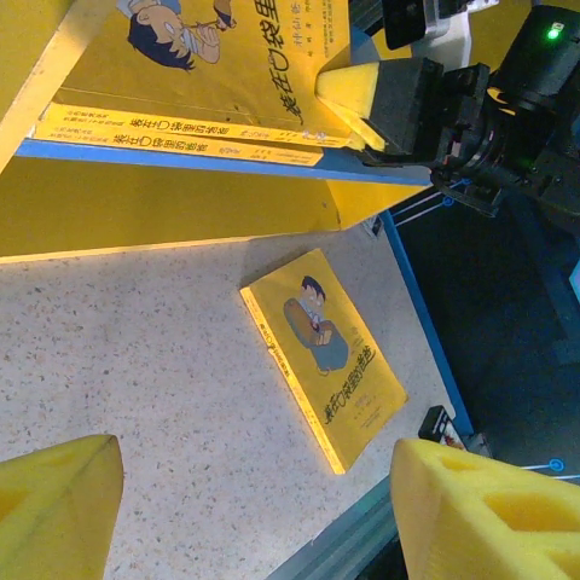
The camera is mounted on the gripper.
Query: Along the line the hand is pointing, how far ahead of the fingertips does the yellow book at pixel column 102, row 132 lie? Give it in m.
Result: 0.145
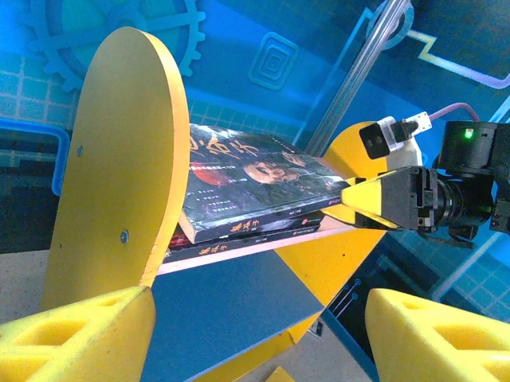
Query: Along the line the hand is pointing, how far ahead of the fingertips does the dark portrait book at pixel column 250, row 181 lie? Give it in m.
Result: 0.200
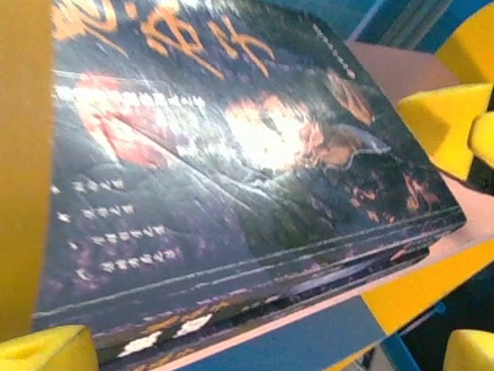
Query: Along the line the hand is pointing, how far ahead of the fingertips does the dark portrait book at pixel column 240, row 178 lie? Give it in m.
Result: 0.087
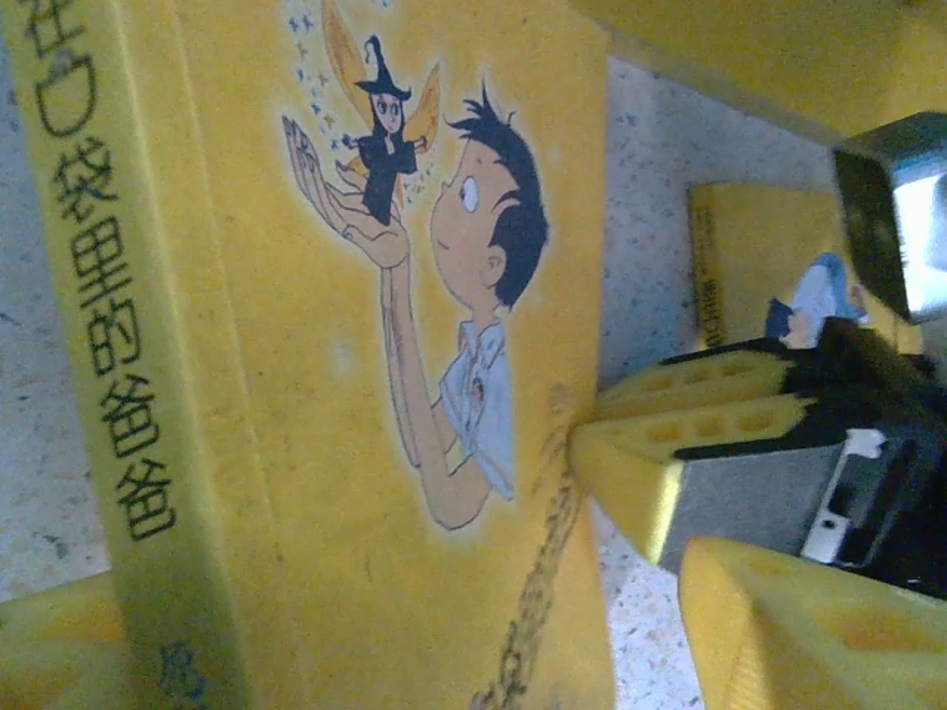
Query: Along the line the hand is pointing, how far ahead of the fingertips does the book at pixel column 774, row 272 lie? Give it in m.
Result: 0.170
